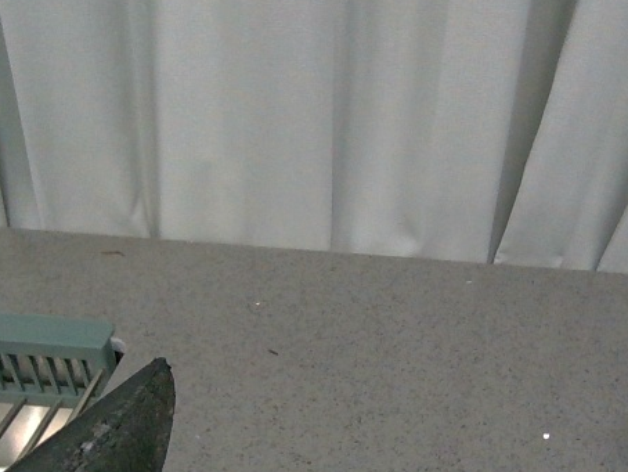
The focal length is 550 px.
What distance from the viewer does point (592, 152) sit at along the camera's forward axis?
0.57 meters

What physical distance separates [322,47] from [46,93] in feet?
0.97

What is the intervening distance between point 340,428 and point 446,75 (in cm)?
34.6

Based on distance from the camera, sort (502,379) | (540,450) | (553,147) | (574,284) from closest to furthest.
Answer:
(540,450)
(502,379)
(553,147)
(574,284)

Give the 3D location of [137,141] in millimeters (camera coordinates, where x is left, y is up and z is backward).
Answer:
(197, 104, -642)

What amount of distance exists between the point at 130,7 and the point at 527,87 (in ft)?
1.32

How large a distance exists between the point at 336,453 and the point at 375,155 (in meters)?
0.32

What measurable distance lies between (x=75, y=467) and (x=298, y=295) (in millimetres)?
521

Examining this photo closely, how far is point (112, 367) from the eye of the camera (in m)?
0.51

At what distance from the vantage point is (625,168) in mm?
594

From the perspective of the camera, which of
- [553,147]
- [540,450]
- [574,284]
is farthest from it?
[574,284]

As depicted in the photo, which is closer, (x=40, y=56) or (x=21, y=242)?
(x=40, y=56)

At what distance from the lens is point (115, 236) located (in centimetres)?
68.8

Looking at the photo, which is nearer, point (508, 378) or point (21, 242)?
point (508, 378)

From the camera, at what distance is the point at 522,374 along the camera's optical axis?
1.609 ft

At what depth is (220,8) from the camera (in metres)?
0.55

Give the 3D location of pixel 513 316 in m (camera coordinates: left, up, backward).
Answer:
(-0.212, -0.085, -0.568)

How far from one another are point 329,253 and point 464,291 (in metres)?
0.16

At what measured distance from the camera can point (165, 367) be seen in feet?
0.32

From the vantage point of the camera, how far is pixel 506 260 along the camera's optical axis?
652 mm

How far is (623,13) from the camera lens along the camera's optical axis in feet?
1.65

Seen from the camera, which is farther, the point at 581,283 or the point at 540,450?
the point at 581,283

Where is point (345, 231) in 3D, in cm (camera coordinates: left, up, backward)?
(-3.8, 0.4, -65.9)
